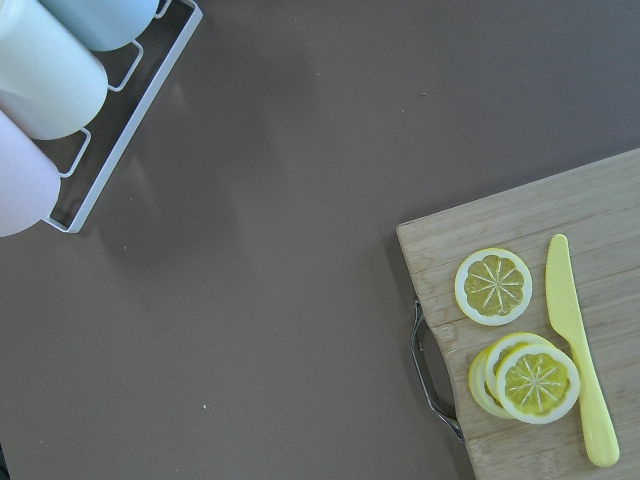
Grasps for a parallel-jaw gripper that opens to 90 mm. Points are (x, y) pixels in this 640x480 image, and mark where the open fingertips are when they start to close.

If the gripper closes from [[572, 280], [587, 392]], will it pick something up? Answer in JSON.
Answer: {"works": false, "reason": "slips"}

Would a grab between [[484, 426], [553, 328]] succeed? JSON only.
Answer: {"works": true}

